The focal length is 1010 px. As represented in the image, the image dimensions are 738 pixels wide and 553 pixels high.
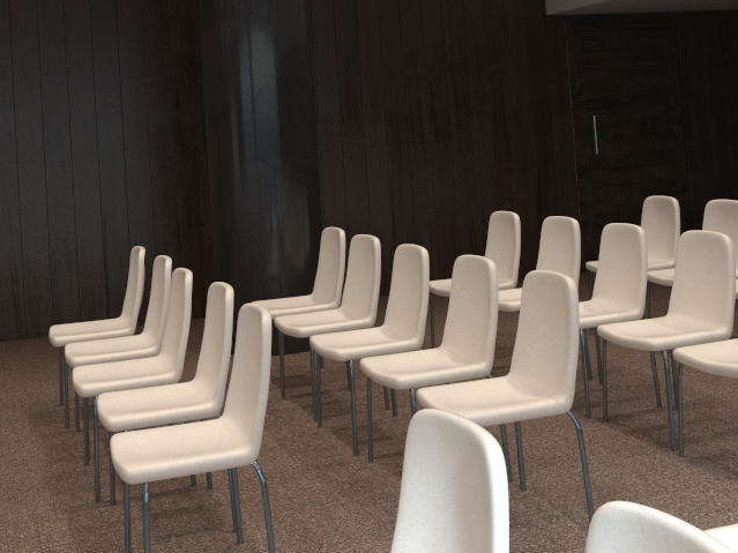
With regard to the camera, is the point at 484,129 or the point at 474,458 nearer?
the point at 474,458

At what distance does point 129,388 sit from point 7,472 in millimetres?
874

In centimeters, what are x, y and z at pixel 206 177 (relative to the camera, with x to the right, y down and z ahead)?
(-137, -82, 846)

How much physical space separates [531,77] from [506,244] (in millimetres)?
3330

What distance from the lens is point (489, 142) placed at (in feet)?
31.0

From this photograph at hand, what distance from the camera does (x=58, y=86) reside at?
791 centimetres

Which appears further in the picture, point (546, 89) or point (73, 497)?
point (546, 89)

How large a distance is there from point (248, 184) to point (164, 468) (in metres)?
3.73

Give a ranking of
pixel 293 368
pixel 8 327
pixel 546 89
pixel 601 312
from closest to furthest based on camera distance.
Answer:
pixel 601 312, pixel 293 368, pixel 8 327, pixel 546 89

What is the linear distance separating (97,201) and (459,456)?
6492mm

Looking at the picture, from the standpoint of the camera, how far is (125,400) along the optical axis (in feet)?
13.8

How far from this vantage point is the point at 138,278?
563 centimetres

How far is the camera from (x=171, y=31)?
820cm

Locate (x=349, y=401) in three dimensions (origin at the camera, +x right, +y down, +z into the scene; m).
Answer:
(-0.12, 0.67, 5.82)

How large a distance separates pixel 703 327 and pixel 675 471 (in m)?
0.81

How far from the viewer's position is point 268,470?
186 inches

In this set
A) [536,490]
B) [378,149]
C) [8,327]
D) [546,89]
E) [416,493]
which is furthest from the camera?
[546,89]

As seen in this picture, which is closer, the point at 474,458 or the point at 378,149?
the point at 474,458

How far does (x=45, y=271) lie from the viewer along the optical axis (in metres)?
8.05

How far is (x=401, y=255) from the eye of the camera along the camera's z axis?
5266 millimetres

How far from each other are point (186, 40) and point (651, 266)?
13.4 ft

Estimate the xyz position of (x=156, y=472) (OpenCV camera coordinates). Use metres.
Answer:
(-0.68, 0.61, 3.32)

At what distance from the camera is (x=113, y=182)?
8174 millimetres
